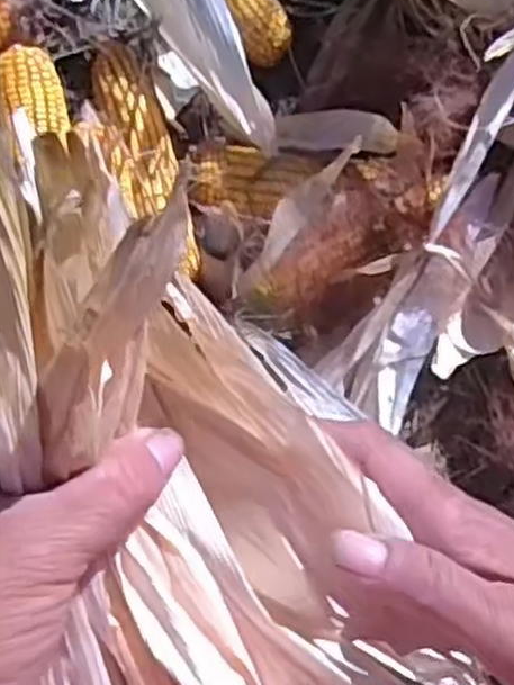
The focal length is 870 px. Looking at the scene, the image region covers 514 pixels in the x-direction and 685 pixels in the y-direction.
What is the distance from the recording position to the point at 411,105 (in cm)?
66.2

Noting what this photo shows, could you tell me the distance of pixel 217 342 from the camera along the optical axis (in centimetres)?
23.0

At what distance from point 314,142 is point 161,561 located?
0.529 meters

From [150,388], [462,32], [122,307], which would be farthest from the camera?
[462,32]

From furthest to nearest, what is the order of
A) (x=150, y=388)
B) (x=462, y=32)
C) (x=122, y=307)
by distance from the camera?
(x=462, y=32) → (x=150, y=388) → (x=122, y=307)

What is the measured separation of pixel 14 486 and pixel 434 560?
12.5 cm

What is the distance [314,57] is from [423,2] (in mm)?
127

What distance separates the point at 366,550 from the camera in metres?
0.263

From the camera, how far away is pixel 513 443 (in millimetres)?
625

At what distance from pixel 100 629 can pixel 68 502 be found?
0.048 m

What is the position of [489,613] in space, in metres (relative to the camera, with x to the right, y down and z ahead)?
(0.067, 0.078, 0.253)

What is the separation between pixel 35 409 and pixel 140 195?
19.41 inches

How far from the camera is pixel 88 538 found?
0.211 m

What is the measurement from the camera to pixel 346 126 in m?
0.710

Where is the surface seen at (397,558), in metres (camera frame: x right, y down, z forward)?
(0.042, 0.065, 0.260)

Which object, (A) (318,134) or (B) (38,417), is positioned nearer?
(B) (38,417)

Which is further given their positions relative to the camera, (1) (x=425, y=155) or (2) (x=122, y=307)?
(1) (x=425, y=155)

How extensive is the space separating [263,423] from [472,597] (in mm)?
80

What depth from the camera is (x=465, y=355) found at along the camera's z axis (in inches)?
26.75

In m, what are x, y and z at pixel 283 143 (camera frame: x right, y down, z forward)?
(0.021, -0.159, 0.720)

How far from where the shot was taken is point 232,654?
25.4cm

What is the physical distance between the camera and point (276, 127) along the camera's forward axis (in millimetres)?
704

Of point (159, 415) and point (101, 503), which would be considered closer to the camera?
point (101, 503)
